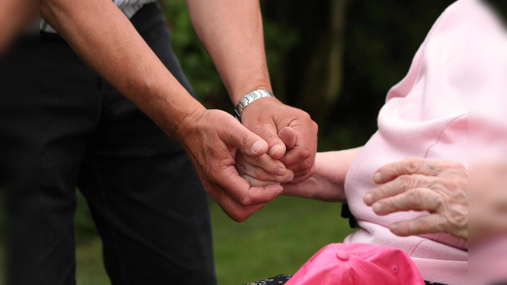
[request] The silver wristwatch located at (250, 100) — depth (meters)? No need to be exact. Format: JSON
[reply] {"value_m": 1.16}
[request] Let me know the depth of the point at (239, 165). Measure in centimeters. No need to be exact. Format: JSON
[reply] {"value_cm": 110}
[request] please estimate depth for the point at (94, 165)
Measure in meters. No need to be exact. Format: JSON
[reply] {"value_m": 1.24}
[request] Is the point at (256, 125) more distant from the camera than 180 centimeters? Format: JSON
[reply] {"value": false}
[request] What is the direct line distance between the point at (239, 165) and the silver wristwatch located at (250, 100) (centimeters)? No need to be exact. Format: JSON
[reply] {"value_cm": 12}
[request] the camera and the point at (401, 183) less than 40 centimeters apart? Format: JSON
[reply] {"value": false}
